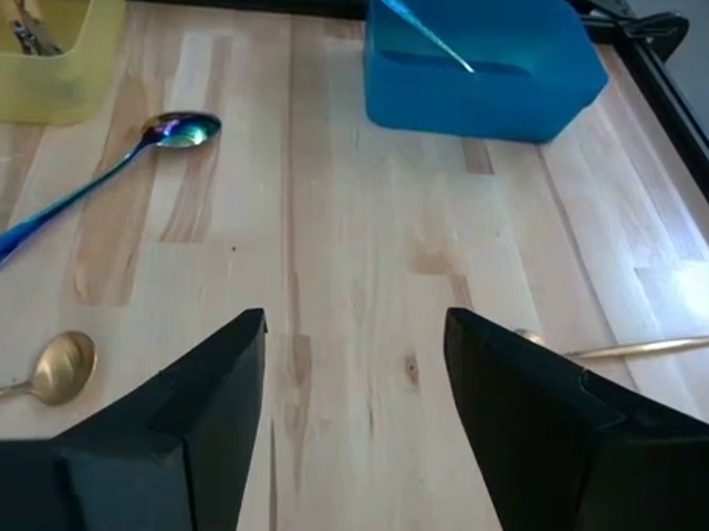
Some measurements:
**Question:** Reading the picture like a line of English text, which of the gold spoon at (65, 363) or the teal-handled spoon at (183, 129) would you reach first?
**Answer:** The gold spoon.

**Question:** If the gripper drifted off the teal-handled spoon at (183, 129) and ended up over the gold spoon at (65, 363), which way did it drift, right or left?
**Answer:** Left.

